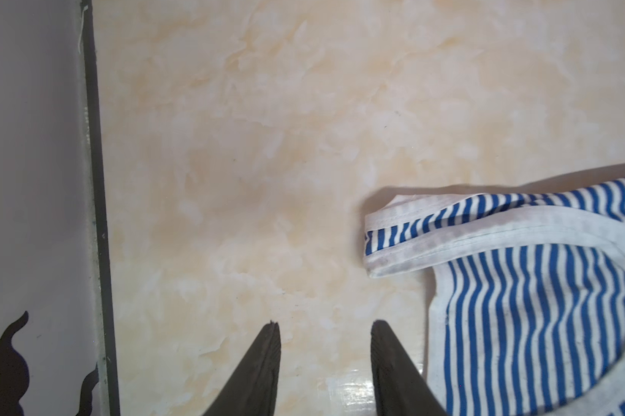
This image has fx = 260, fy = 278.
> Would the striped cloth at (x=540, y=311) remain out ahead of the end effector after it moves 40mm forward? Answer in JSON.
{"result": true}
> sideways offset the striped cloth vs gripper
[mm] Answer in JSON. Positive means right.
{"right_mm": 155}
